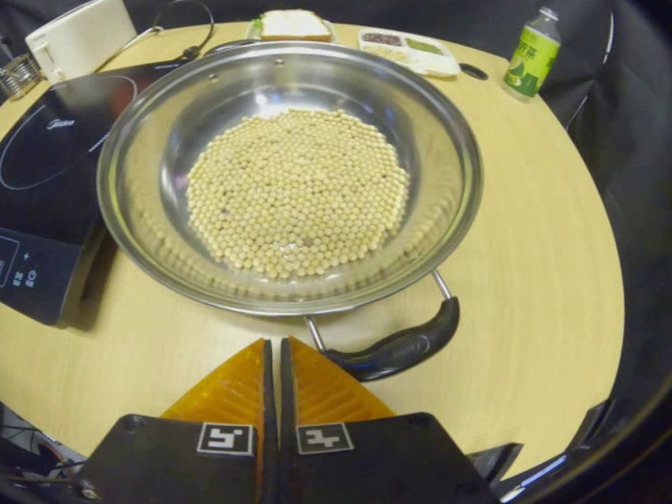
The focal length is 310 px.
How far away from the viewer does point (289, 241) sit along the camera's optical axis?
0.691ft

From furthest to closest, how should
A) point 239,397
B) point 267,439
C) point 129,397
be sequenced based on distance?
point 129,397 → point 239,397 → point 267,439

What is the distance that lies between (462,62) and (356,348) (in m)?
0.533

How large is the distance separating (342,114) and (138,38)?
575 millimetres

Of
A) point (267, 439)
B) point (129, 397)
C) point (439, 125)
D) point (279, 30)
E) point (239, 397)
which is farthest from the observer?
point (279, 30)

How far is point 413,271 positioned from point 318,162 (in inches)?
5.52

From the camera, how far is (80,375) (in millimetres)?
154

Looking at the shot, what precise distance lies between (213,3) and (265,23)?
0.301m

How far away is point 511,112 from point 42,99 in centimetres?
68.4

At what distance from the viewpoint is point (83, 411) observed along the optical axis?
141mm

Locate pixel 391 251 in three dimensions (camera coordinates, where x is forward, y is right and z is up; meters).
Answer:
(0.205, 0.039, 0.000)

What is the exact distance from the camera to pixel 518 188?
0.279 metres

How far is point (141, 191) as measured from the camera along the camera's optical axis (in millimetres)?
183

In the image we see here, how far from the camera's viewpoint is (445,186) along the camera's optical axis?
0.202 meters

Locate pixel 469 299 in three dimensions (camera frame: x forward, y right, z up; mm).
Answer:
(221, 107, -44)

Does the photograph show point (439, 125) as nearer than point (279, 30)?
Yes

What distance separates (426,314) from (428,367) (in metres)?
0.044

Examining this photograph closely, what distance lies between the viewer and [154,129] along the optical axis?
0.200 m

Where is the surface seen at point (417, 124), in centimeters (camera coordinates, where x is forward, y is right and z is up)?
(23.2, 7.4, 11.9)

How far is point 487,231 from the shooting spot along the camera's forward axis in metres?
0.250

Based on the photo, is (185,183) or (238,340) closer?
(238,340)

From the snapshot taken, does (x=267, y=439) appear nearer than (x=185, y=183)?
Yes

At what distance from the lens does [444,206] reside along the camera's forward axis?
0.193 meters
